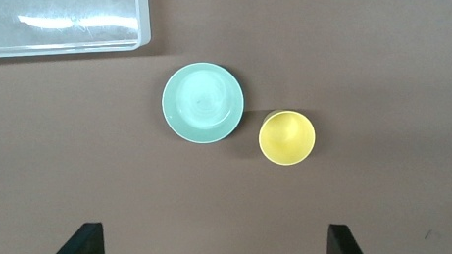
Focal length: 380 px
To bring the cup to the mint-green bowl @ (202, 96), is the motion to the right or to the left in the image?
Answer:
left
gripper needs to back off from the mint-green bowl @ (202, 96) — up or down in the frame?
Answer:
down
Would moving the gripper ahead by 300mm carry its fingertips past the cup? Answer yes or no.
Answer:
No
